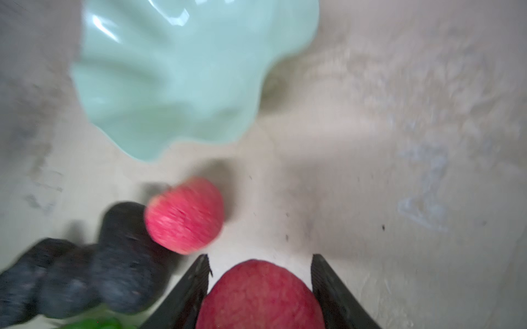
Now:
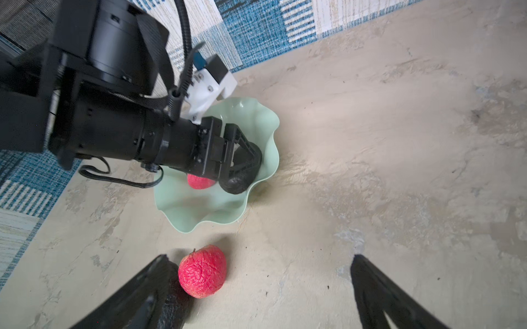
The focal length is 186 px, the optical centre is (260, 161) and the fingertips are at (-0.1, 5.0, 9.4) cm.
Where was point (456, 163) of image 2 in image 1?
out of view
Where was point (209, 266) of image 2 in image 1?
[197, 211]
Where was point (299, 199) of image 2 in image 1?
[335, 101]
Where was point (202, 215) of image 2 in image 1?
[174, 133]
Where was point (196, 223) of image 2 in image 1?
[165, 145]
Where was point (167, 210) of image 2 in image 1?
[109, 127]
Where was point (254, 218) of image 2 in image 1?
[260, 135]
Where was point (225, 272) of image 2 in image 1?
[222, 214]
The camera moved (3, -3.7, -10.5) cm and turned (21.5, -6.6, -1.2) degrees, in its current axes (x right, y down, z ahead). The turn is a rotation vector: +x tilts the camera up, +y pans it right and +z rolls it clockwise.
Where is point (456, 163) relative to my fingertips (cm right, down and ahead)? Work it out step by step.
Same point in image 1: out of view, so can't triangulate
Depth by eye ≈ 21.7 cm
Right of the camera = (x - centre x) · depth / focal length = (456 - 260) · 21.7 / 186 = 22.9 cm
Down from the camera = (y - centre y) · depth / focal length = (163 - 161) · 21.7 / 186 = 0.2 cm
From the fingertips = (right, down, depth) - fingertips = (22.9, 0.2, 21.7) - (-0.1, 5.0, 9.4) = (23.0, -4.8, 12.3) cm
Between the fingers? no
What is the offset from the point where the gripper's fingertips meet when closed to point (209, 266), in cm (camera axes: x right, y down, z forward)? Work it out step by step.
Same point in image 1: (197, 211)
Lens distortion: small, but non-square pixels can throw off triangulation
Depth by eye ≈ 22.2 cm
Right of the camera ≈ -6.1 cm
Down from the camera ≈ 11.7 cm
From the fingertips = (right, down, depth) - fingertips = (-6.1, 11.7, 22.2) - (-0.1, 5.0, 9.4) = (-6.0, 6.7, 12.8) cm
Between the fingers? no
